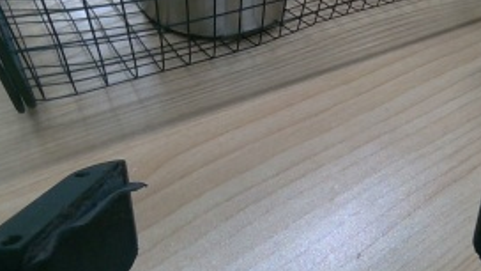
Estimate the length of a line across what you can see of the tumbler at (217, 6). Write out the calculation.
Physical span ≈ 7.7 cm
Endpoints: (142, 6), (283, 6)
Span in the image = 283 - 142 = 141 px
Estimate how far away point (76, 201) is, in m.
0.072
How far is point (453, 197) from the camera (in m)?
0.158
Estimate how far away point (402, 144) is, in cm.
17.4
